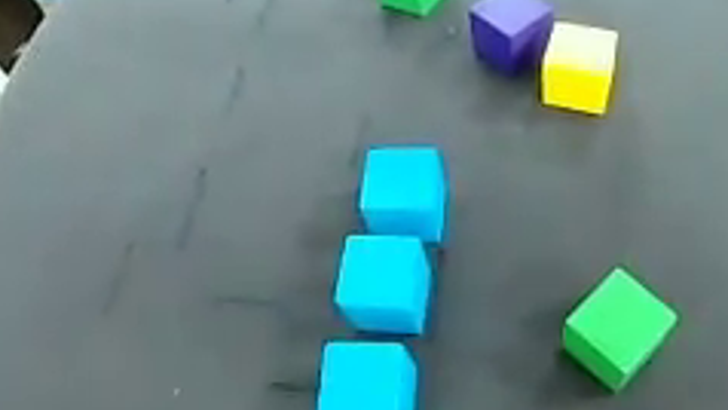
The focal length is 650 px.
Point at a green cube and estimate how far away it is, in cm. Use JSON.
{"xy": [613, 331], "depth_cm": 22.6}
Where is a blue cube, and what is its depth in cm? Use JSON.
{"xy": [368, 390], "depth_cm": 22.7}
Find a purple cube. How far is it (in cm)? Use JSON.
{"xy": [512, 22], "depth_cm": 29.6}
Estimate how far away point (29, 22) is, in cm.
167.6
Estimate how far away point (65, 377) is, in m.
0.278
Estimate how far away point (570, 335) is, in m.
0.234
